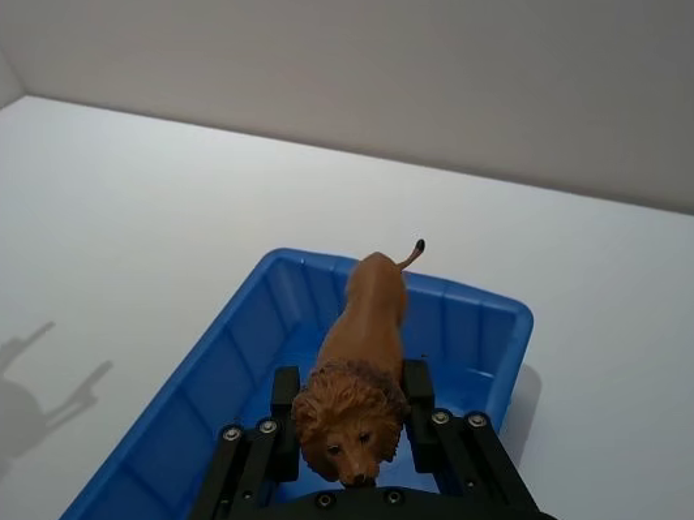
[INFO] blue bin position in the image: 181,422
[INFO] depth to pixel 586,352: 34.7 centimetres
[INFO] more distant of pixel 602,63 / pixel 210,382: pixel 602,63
